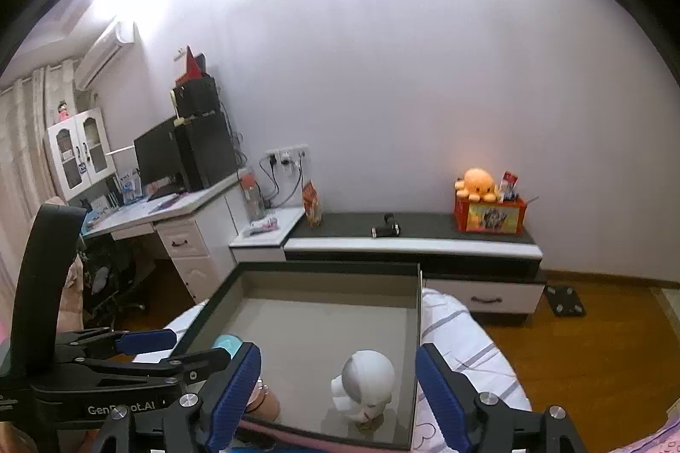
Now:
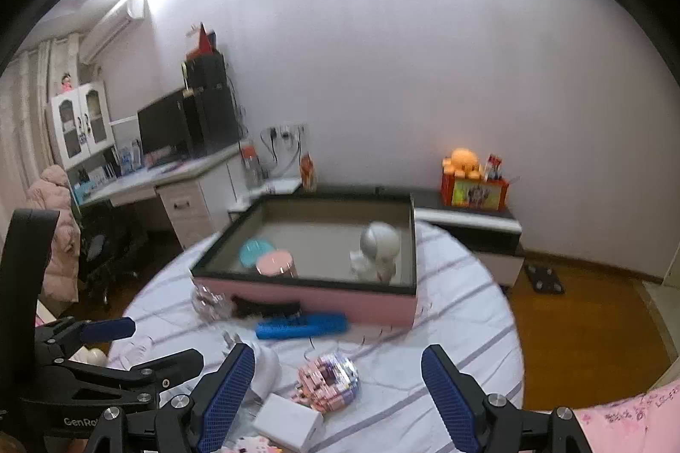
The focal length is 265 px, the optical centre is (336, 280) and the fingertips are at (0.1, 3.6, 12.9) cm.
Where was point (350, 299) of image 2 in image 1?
[331, 445]
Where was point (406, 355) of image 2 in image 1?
out of view
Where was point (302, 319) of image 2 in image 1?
out of view
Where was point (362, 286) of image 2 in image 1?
[341, 440]
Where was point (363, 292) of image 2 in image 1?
[345, 444]
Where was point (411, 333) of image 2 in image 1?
out of view
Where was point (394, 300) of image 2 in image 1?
[382, 451]
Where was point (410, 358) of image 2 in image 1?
out of view
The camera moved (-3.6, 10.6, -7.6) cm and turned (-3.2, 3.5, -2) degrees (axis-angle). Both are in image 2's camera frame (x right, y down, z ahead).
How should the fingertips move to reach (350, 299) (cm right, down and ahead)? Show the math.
In image 1: (331, 445)
Lens distortion: too large to triangulate
Estimated depth: about 27.1 cm
Right of the camera = (x - centre x) * depth / focal length = (350 - 336) * 27.1 / 265 = 1.4 cm
Down from the camera = (y - centre y) * depth / focal length = (299 - 280) * 27.1 / 265 = 1.9 cm
Offset = (right, down, depth) - fingertips = (1.4, 1.9, 27.1) - (0.1, 3.6, 12.9) = (1.3, -1.7, 14.2) cm
If I closed now, would that point be between the fingertips? no
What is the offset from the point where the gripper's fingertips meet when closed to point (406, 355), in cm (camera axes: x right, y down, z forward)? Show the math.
In image 1: out of view, so can't triangulate
Estimated depth: about 25.0 cm
Right of the camera: about 7.0 cm
Down from the camera: about 7.5 cm
Offset = (right, down, depth) - fingertips = (7.0, 7.5, 25.0) - (0.1, 3.6, 12.9) = (6.9, 3.9, 12.1) cm
If I closed now, would that point be between the fingertips? no
